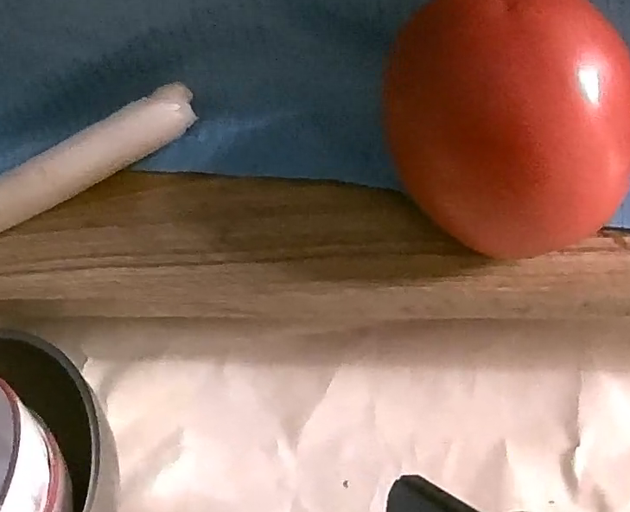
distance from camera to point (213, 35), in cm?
about 20.6 centimetres
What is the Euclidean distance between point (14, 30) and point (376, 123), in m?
about 0.131 metres
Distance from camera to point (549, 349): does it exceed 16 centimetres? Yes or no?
yes
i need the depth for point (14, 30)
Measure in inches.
about 7.9 inches
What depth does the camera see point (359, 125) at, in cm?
about 20.6 centimetres
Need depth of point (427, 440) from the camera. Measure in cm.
about 20.9 centimetres
